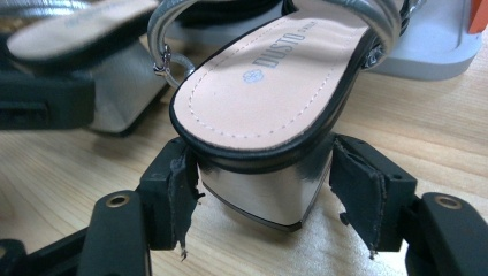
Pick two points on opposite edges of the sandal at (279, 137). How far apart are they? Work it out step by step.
Physical span ≈ 8.3 cm
Opposite edges: (279, 18), (279, 228)
Apparent span = 228 - 18 = 210 px
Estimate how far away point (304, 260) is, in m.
0.111
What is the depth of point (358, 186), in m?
0.075
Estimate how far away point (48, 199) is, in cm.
15.7
